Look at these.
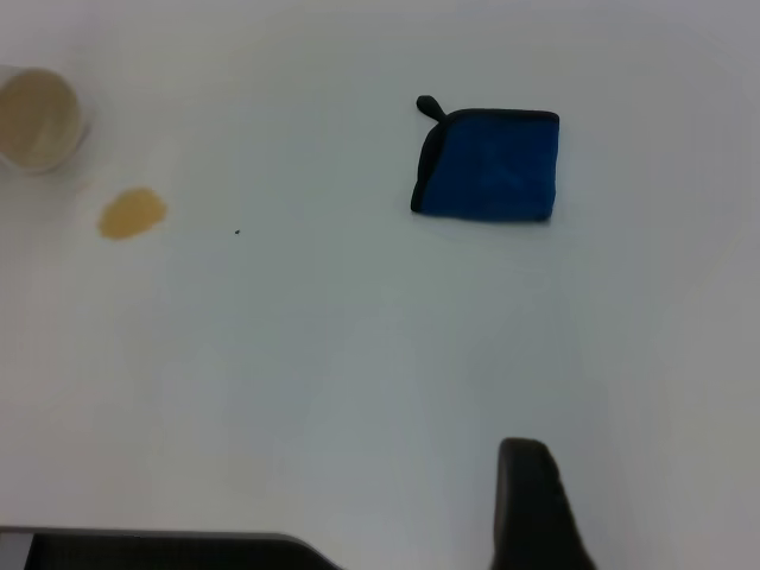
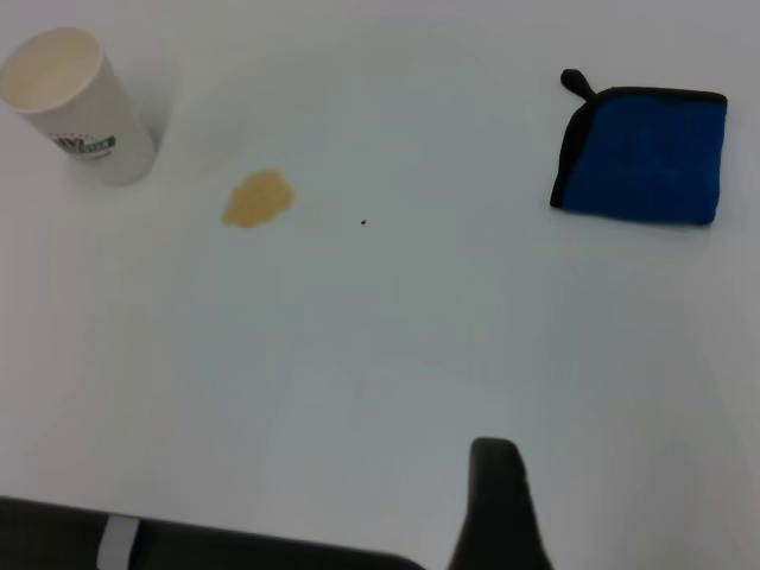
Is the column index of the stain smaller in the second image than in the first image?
No.
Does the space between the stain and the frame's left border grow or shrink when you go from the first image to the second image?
Grow.
